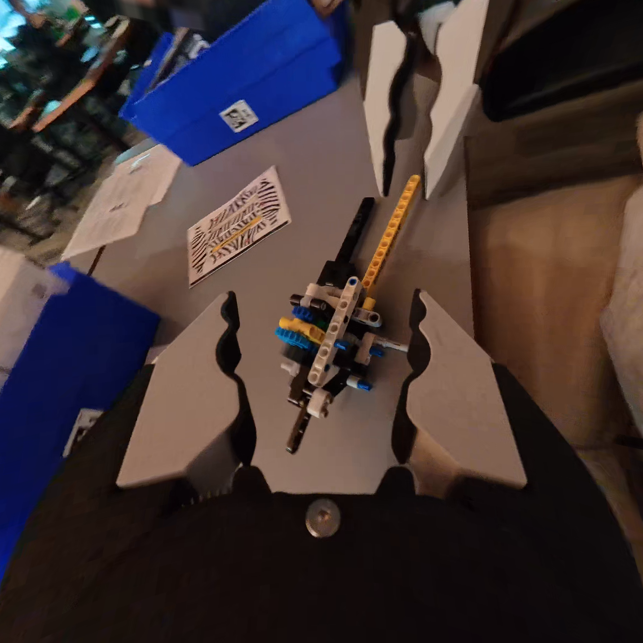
camera-to-pixel 281,269 distance (m) = 0.280
camera-to-pixel 92,395 distance (m) = 0.281
camera-to-pixel 511,85 distance (m) = 0.217
camera-to-pixel 619,114 distance (m) = 0.850
camera-to-pixel 94,290 distance (m) = 0.284
camera-to-pixel 336,479 distance (m) = 0.183
